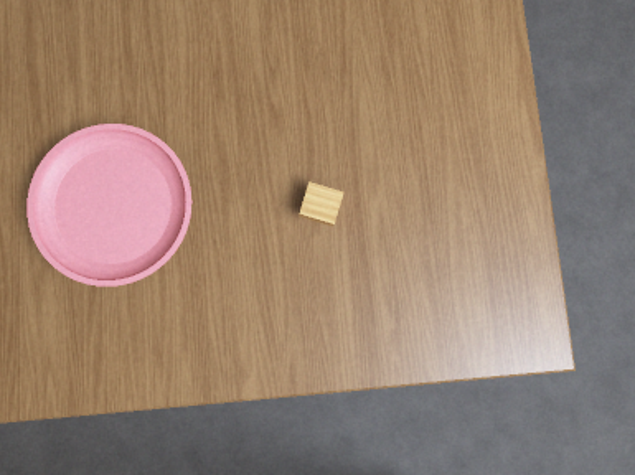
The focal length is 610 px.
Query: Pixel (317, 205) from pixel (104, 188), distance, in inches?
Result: 7.1
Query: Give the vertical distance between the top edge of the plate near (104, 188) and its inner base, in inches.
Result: 0.4
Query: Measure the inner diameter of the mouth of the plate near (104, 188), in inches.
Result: 5.0
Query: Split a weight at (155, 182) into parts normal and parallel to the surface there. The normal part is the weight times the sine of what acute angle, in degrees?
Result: 89
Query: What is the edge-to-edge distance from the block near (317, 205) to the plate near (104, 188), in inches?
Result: 3.5
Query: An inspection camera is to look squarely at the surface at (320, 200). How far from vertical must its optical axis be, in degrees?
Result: 0
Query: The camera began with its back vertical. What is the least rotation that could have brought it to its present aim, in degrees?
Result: 84
